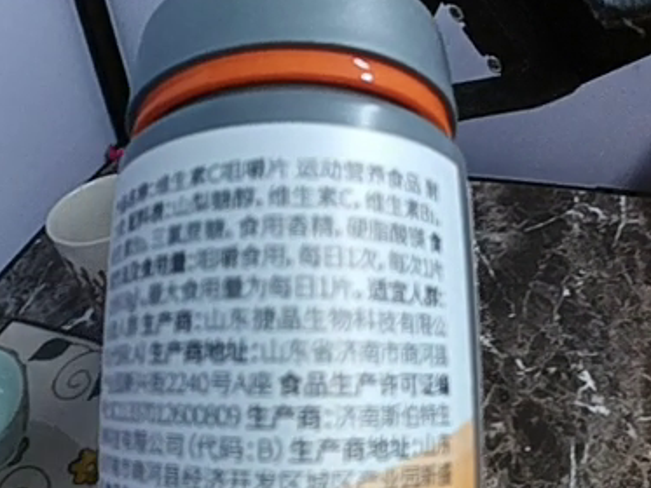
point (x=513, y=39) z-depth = 0.174 m
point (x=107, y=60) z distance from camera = 0.759 m
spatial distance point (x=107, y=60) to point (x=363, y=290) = 0.803 m
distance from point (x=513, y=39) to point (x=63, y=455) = 0.414 m
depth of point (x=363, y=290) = 0.061 m
